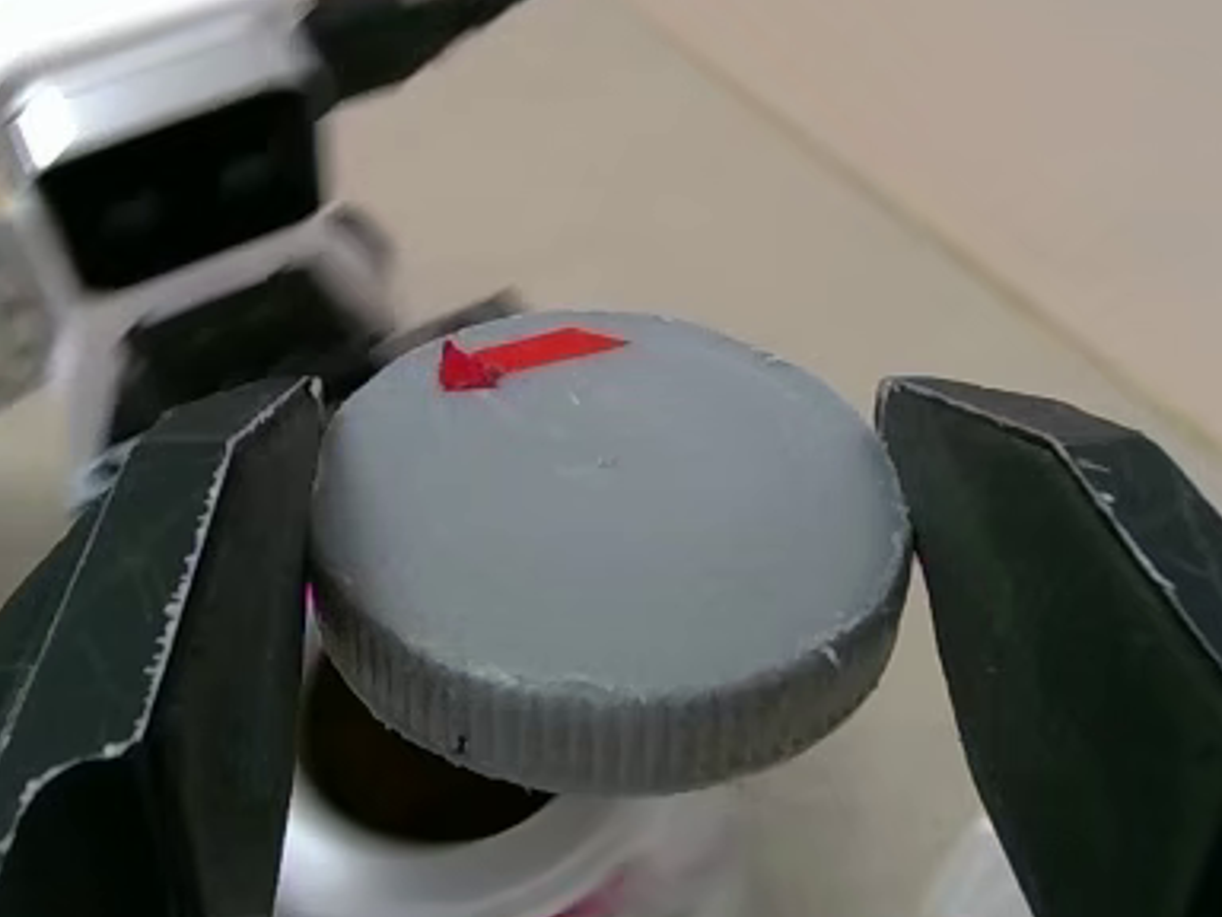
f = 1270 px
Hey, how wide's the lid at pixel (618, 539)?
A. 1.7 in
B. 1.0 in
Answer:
A. 1.7 in
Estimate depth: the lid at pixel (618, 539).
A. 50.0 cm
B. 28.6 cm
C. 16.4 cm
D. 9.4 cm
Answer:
D. 9.4 cm
